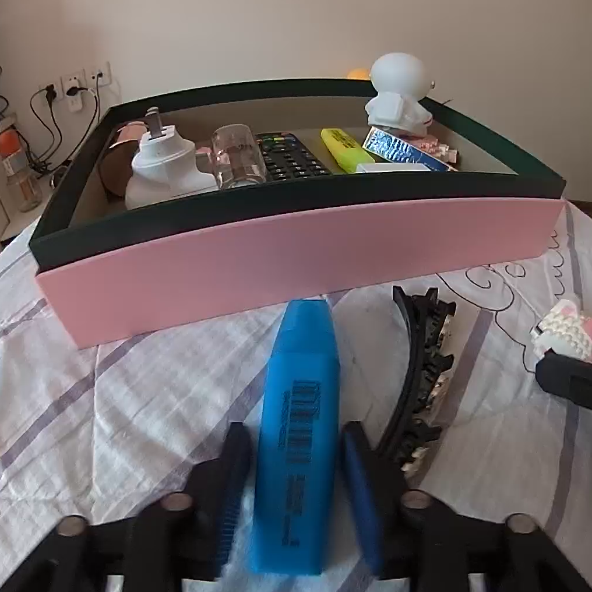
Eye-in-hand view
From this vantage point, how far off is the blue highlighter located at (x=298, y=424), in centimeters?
10.8 cm

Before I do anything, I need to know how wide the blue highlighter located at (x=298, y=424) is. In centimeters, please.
2.4 cm

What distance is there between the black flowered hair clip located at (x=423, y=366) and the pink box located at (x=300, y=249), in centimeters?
6.7 cm

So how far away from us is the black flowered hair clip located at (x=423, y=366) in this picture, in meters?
0.131 m

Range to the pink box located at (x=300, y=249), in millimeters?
144 mm

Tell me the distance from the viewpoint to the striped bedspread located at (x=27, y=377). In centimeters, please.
13.1 cm

